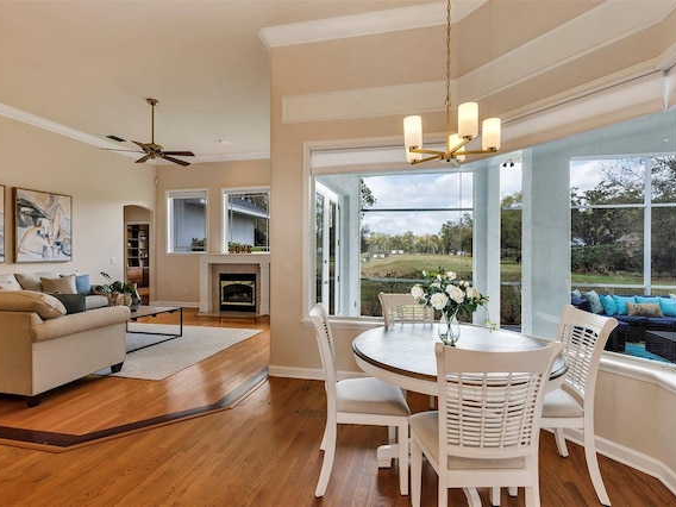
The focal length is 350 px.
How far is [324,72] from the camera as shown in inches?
137

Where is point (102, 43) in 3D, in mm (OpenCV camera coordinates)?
(-2471, -2213, 3726)

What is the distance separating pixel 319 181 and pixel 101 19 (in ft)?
8.26

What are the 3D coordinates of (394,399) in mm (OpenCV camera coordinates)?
(316, 809, 1922)

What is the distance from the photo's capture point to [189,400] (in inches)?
120

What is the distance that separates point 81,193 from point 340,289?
18.0 ft

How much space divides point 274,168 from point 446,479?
121 inches

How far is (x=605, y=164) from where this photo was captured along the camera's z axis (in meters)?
2.69

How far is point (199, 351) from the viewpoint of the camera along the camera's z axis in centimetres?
451

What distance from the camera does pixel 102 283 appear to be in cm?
684

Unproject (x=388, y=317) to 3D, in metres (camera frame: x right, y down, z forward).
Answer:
(0.43, 0.54, 2.92)

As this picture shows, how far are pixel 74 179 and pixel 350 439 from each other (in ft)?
22.3

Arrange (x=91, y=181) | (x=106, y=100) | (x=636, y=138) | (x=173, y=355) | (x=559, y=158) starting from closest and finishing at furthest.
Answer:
(x=636, y=138) < (x=559, y=158) < (x=173, y=355) < (x=106, y=100) < (x=91, y=181)

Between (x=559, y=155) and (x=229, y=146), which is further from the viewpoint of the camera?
(x=229, y=146)

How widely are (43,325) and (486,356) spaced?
3.27 meters

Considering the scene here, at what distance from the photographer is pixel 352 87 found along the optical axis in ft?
11.2

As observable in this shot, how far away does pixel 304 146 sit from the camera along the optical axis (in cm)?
355

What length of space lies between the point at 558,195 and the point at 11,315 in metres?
4.61

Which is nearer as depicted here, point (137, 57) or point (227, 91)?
point (137, 57)

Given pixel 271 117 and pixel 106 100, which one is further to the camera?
pixel 106 100

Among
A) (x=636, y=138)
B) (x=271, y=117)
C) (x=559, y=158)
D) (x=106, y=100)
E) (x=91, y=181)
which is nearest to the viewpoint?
(x=636, y=138)

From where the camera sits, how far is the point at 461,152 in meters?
2.11

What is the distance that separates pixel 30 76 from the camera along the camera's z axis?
446cm
